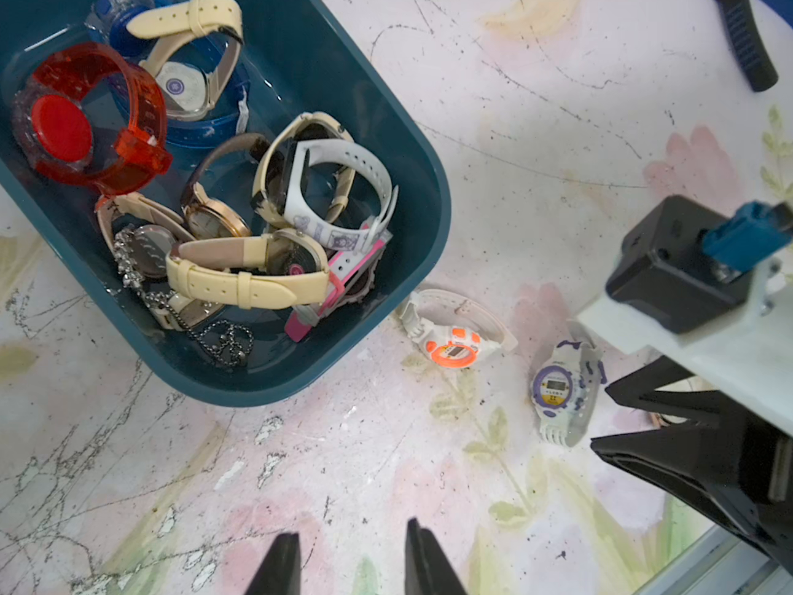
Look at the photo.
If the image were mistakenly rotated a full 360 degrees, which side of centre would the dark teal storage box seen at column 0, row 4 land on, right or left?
Left
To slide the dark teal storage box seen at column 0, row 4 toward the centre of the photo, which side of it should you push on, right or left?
Left
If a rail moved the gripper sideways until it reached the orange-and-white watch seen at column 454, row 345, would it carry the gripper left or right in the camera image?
Right
